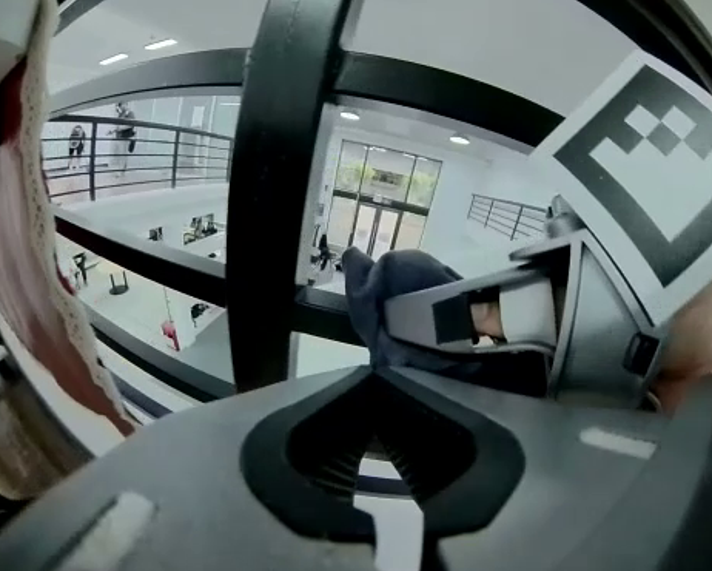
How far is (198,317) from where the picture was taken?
3849 mm

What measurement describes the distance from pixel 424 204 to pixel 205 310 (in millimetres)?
6536

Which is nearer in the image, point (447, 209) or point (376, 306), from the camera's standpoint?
point (376, 306)

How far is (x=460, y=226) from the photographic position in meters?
6.843

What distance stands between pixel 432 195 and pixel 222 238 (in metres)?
5.975

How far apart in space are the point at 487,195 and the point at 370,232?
3753 mm

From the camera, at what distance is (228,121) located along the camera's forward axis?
12.029 ft

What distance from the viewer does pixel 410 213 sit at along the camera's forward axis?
705.7 centimetres

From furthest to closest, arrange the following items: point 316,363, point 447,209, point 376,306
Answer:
point 447,209 > point 316,363 > point 376,306

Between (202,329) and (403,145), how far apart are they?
6.934 metres

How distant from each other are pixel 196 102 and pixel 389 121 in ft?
14.504

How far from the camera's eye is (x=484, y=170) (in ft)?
19.775

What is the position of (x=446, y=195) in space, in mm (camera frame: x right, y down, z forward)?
(2808, -2779, 6569)

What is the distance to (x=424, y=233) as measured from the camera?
7179 millimetres

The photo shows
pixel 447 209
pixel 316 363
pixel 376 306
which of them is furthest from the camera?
pixel 447 209

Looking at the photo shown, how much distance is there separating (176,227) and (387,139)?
597.2cm

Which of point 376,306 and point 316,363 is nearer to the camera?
point 376,306

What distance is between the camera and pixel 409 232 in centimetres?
732.0

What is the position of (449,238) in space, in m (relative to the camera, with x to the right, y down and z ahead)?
(3.017, -1.488, 7.064)

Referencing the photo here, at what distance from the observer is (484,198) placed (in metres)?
5.265

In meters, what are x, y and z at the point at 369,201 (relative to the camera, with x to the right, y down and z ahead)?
(0.402, -2.657, 7.026)

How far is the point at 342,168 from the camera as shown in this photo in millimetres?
6672
